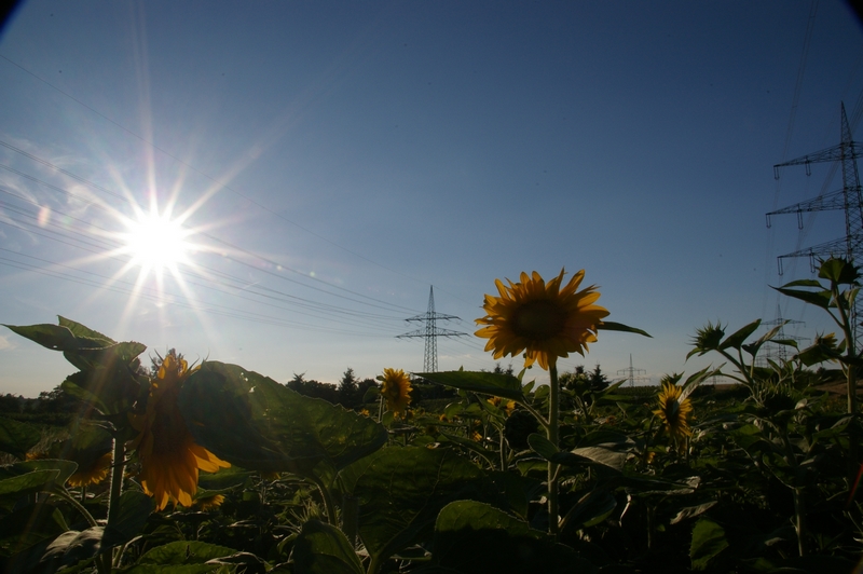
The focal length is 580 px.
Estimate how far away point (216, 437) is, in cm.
58.3
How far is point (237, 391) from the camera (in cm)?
62.2
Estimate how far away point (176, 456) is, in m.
0.800
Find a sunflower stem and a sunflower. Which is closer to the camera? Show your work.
Sunflower stem: pixel (553, 440), depth ≈ 102.6 cm
Sunflower: pixel (169, 440), depth ≈ 77.5 cm
Depths: 77.5 < 102.6
Closer: sunflower
